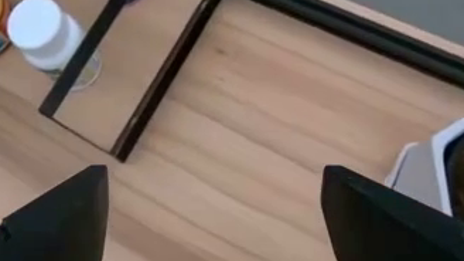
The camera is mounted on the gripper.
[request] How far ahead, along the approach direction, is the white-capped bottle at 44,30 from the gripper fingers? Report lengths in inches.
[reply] The white-capped bottle at 44,30 is 9.6 inches ahead.
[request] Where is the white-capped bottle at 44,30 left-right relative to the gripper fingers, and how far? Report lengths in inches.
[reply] Approximately 4.3 inches to the left.
